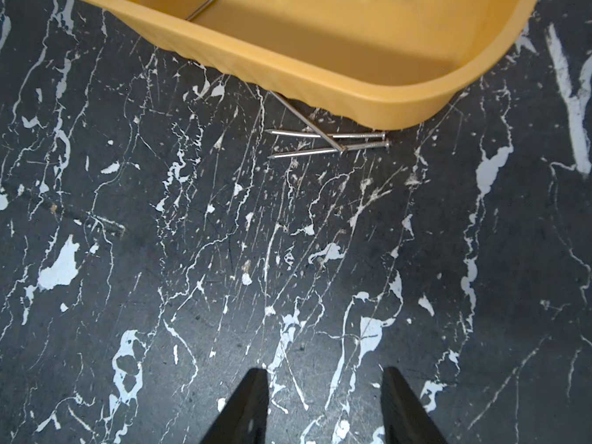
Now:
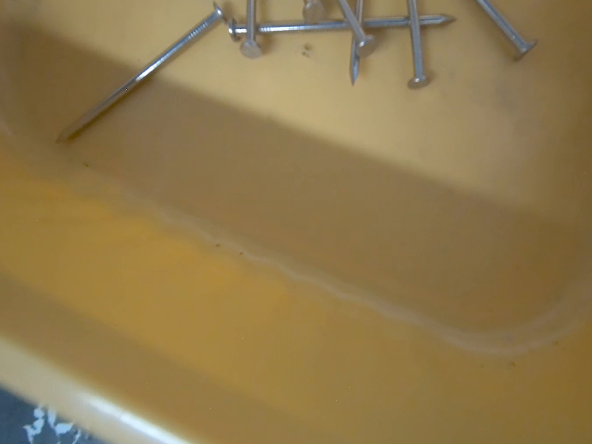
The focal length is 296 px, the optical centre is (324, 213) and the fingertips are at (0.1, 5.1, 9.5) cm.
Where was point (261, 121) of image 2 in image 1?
[277, 18]
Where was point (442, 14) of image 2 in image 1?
out of view
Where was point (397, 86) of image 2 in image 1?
out of view
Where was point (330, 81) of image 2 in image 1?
out of view
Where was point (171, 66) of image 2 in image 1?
out of view
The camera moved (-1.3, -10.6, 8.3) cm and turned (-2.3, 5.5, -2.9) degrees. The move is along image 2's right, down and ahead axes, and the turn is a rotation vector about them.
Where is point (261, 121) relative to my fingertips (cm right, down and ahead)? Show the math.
Match in image 1: (277, 18)
Lens distortion: small, but non-square pixels can throw off triangulation
Depth ~ 10.5 cm
Right of the camera ~ -2.2 cm
Down from the camera ~ -3.0 cm
From the fingertips = (right, down, depth) - fingertips = (-2.2, -3.0, 10.5) - (0.1, 5.1, 9.5) = (-2.3, -8.1, 1.0) cm
Between the fingers? no
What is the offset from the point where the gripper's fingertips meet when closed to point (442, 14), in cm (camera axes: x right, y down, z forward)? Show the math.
Match in image 1: out of view, so can't triangulate
Depth ~ 10.1 cm
Right of the camera ~ 4.1 cm
Down from the camera ~ -6.3 cm
From the fingertips = (right, down, depth) - fingertips = (4.1, -6.3, 10.1) - (0.1, 5.1, 9.5) = (4.0, -11.4, 0.6) cm
Between the fingers? no
